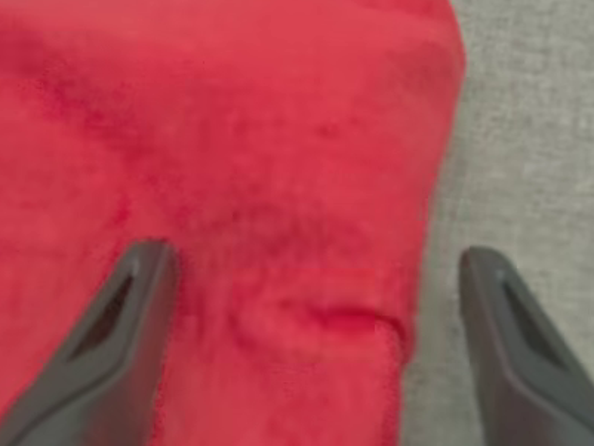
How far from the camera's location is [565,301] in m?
0.112

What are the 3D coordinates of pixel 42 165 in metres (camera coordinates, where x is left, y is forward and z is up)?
(0.041, 0.117, 0.009)

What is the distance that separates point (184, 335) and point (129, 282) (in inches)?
0.50

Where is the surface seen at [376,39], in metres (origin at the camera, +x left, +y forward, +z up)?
(-0.013, 0.119, 0.030)

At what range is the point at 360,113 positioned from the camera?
112mm

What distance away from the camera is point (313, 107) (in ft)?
0.365

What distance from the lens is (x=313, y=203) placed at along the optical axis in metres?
0.105

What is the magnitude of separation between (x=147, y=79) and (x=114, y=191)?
0.019 m

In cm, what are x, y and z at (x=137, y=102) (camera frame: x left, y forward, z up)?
(2.6, 11.7, 1.9)

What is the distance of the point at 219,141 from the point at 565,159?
62mm

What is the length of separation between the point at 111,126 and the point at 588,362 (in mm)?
83

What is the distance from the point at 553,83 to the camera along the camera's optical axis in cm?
13.9

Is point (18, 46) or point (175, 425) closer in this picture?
point (175, 425)

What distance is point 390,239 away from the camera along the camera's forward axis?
0.104 meters

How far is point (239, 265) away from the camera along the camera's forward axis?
0.107 meters

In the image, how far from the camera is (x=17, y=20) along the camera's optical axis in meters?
0.123

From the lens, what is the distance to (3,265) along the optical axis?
11.0 cm

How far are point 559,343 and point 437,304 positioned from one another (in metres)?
0.029

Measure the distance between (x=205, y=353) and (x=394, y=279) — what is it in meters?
0.029
